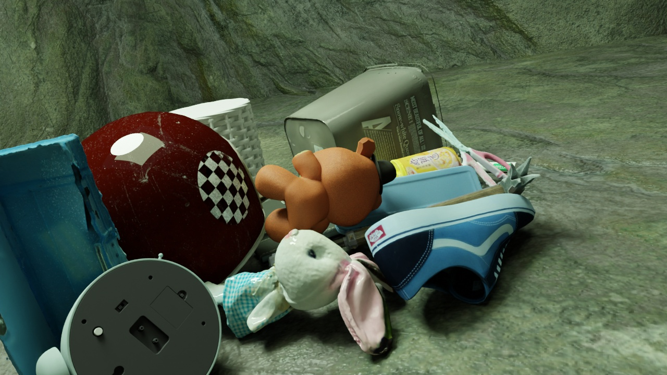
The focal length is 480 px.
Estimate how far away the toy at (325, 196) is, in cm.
58.1
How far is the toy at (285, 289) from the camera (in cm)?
47.6
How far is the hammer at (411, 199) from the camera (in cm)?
58.2
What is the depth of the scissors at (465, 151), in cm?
72.4
